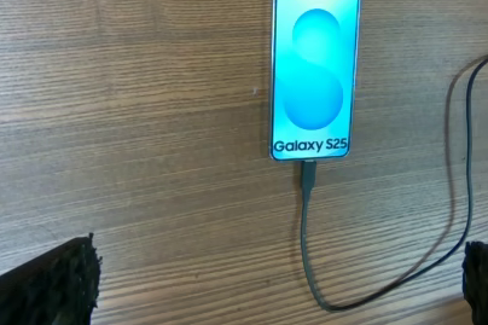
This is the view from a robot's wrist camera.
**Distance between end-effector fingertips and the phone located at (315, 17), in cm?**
23.7

